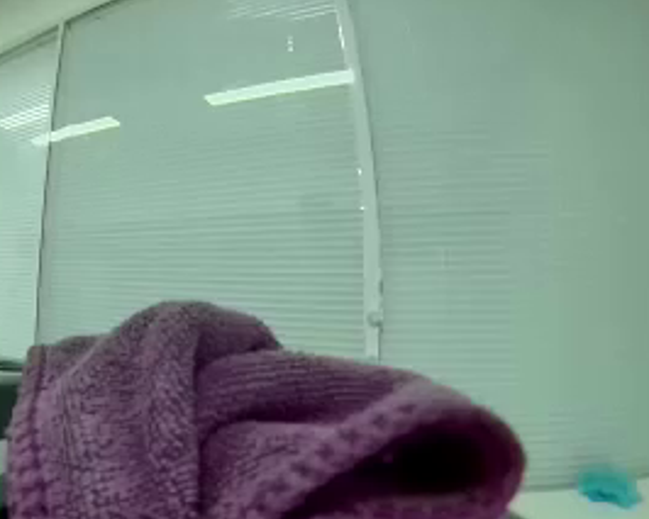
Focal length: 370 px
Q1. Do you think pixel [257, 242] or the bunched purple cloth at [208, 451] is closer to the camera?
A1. the bunched purple cloth at [208, 451]

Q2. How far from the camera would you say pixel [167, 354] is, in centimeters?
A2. 7.0cm

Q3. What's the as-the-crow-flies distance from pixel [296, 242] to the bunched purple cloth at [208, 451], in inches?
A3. 38.0in

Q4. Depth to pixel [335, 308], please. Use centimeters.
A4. 101.1cm

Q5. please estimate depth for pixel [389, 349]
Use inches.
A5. 39.4in

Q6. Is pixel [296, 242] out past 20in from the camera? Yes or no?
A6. yes

